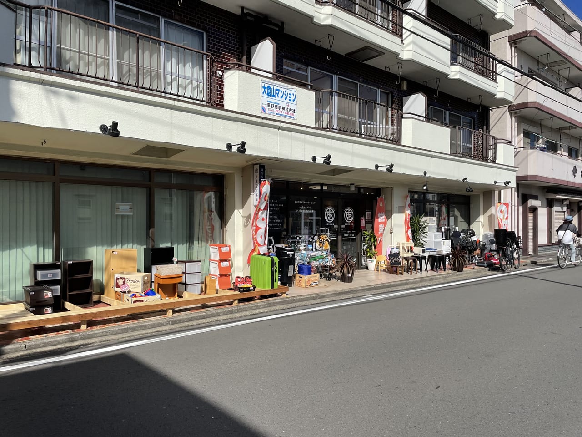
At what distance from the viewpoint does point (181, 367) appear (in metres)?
5.26

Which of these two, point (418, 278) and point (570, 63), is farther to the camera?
point (570, 63)

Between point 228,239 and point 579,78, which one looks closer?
point 228,239

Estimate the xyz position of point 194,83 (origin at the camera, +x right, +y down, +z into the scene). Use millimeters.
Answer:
(-2289, -3219, 10125)

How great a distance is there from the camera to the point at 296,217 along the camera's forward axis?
1295cm

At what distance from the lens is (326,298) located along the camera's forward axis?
1027 centimetres

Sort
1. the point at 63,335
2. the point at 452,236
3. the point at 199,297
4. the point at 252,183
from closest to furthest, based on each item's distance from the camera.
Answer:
1. the point at 63,335
2. the point at 199,297
3. the point at 252,183
4. the point at 452,236

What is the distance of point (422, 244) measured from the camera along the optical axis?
53.4 feet

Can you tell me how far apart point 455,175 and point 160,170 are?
11.0 m

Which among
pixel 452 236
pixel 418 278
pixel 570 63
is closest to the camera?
pixel 418 278

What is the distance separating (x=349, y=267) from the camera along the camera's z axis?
39.4ft

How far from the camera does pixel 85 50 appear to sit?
336 inches

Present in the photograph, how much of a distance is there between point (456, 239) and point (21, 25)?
15005 mm

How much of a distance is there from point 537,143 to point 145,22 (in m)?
21.9

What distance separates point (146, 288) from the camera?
8672 millimetres

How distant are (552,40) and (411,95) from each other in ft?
44.6

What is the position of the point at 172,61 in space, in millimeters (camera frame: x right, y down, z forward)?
(-2719, -3595, 9766)

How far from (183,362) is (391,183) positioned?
1171 cm

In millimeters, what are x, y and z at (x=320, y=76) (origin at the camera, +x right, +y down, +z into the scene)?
(931, -4427, 13297)

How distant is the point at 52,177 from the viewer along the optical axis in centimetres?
857

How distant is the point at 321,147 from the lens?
1122 centimetres

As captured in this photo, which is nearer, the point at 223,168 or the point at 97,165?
the point at 97,165

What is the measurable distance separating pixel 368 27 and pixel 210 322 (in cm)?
980
